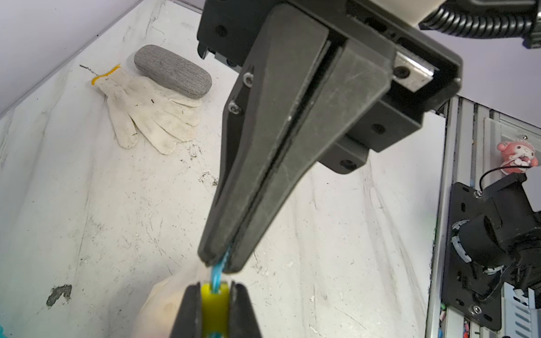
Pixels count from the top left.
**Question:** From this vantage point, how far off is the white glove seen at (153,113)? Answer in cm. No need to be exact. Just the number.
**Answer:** 51

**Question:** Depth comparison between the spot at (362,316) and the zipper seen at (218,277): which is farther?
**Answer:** spot at (362,316)

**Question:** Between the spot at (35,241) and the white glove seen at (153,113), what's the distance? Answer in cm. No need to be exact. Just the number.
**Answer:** 25

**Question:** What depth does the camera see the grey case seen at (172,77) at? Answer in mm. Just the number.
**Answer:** 526

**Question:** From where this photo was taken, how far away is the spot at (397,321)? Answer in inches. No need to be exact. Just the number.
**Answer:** 18

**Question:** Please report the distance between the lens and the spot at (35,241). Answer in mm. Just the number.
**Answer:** 382

